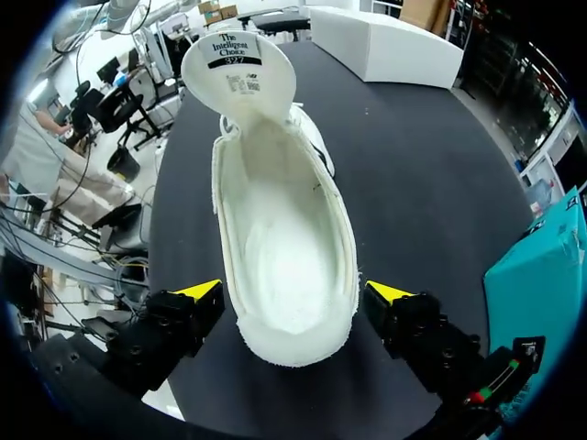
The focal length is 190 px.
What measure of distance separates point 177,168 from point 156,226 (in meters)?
0.10

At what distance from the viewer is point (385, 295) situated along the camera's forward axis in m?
0.08

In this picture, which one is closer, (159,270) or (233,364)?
(233,364)

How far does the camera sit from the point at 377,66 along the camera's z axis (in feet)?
0.91

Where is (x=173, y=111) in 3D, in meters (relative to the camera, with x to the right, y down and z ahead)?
(-1.116, -0.965, 1.335)

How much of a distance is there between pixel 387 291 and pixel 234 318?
147 millimetres

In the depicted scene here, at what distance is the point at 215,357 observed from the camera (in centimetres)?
14.8

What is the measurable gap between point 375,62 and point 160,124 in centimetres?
193.6

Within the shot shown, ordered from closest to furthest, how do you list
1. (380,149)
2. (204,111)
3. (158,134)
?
1. (380,149)
2. (204,111)
3. (158,134)

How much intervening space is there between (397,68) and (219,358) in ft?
1.85

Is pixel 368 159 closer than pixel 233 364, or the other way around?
pixel 233 364

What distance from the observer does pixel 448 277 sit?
6.28 inches

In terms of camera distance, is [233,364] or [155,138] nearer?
[233,364]

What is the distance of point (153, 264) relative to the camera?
0.631 feet

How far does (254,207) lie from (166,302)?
0.11m

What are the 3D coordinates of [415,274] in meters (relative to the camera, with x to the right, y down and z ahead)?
(0.124, 0.060, 0.167)

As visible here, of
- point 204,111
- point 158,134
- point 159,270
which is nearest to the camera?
point 159,270

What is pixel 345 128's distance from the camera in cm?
25.3

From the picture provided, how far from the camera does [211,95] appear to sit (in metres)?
0.11

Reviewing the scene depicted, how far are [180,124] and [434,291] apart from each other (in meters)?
0.48

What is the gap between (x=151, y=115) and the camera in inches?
49.79

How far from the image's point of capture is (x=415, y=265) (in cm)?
17.0

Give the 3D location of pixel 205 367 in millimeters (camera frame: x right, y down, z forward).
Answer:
(-95, 160, 143)
